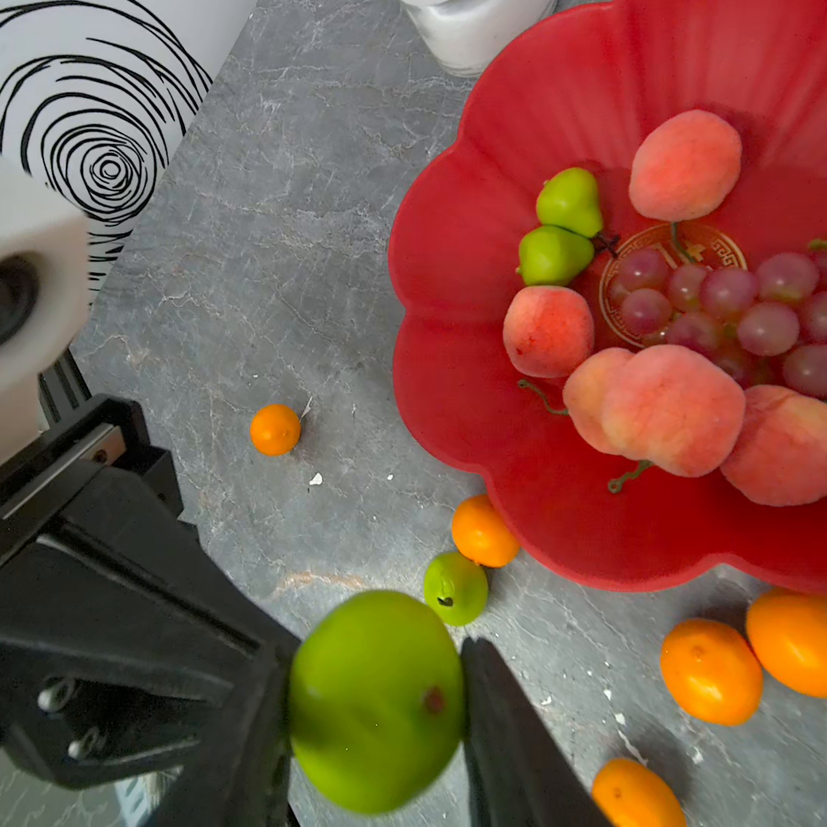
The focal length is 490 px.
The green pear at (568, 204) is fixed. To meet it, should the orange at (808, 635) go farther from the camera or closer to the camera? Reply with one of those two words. farther
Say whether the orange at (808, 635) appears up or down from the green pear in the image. down
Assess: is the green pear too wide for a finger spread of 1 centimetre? yep
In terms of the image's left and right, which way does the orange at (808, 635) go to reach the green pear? left
